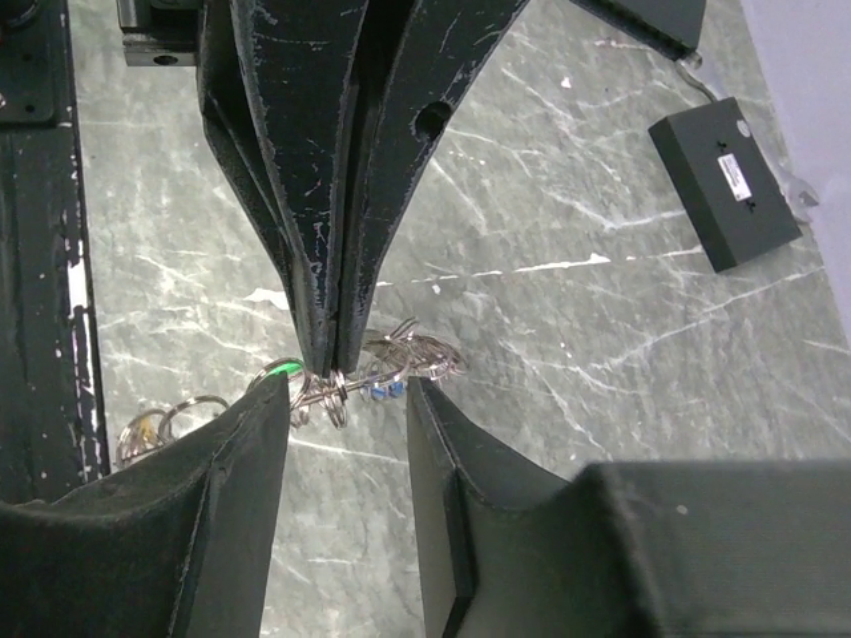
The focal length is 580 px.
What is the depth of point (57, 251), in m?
0.395
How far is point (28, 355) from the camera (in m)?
0.375
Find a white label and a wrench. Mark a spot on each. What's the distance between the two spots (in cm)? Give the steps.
White label: pixel (730, 166), depth ≈ 56.2 cm
Wrench: pixel (698, 73), depth ≈ 61.0 cm
Gap in the image plane ≈ 11.2 cm
Depth gap = 61.0 − 56.2 = 4.8 cm
Straight-line distance = √(gap in the image plane² + depth gap²) = √(11.2² + 4.8²) = 12.2 cm
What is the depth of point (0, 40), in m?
0.404
